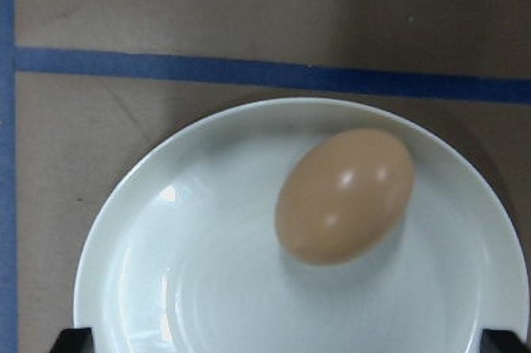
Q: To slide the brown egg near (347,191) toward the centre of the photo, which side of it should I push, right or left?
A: right
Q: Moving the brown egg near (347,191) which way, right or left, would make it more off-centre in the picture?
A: right
